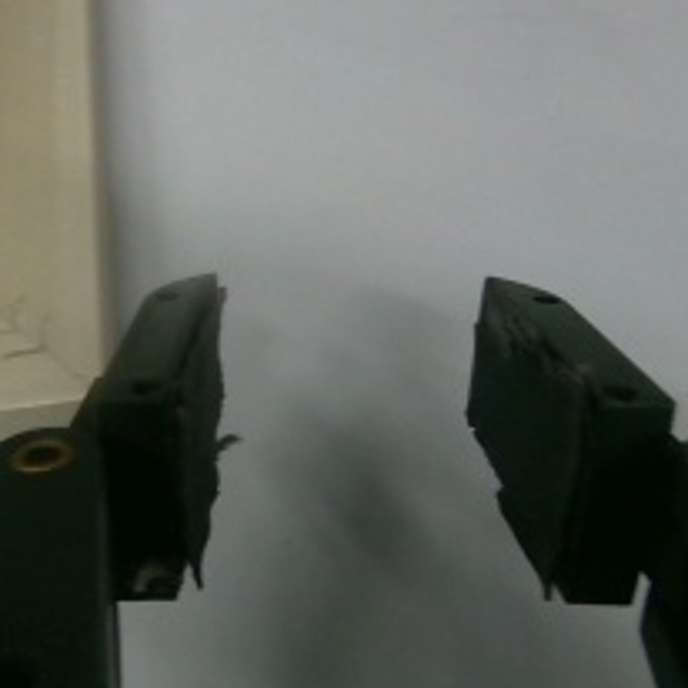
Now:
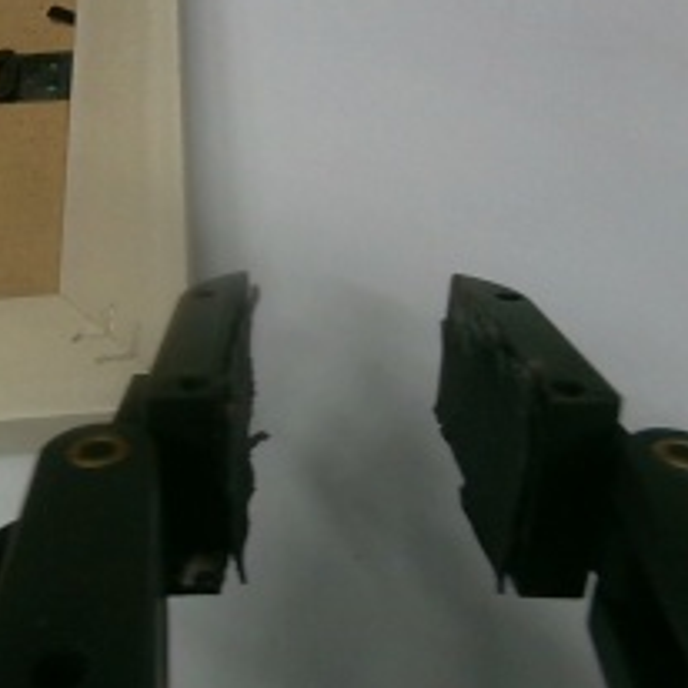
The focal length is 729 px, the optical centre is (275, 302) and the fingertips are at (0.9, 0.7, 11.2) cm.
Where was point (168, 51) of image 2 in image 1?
[83, 41]
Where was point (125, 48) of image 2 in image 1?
[32, 38]
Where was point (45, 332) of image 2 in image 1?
out of view
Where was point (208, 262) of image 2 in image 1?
[125, 254]
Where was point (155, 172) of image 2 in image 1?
[64, 163]
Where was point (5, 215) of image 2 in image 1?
out of view
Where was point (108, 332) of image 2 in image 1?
[16, 327]
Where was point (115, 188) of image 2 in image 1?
[30, 183]
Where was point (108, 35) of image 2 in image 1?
[15, 25]
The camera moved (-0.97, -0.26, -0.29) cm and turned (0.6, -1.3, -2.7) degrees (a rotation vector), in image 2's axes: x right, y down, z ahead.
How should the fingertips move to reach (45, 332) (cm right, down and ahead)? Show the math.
Same point in image 1: out of view, so can't triangulate
Depth by eye: about 12.3 cm
Right of the camera = (x - centre x) * depth / focal length = (45 - 275) * 12.3 / 729 = -3.9 cm
Down from the camera = (y - centre y) * depth / focal length = (332 - 302) * 12.3 / 729 = 0.5 cm
Offset = (right, down, depth) - fingertips = (-3.9, 0.5, 12.3) - (0.9, 0.7, 11.2) = (-4.8, -0.2, 1.1) cm
Between the fingers? maybe
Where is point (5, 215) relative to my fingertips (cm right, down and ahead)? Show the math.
Same point in image 1: out of view, so can't triangulate
Depth by eye: about 15.4 cm
Right of the camera = (x - centre x) * depth / focal length = (5 - 275) * 15.4 / 729 = -5.7 cm
Down from the camera = (y - centre y) * depth / focal length = (215 - 302) * 15.4 / 729 = -1.8 cm
Offset = (right, down, depth) - fingertips = (-5.7, -1.8, 15.4) - (0.9, 0.7, 11.2) = (-6.6, -2.5, 4.2) cm
Between the fingers? no
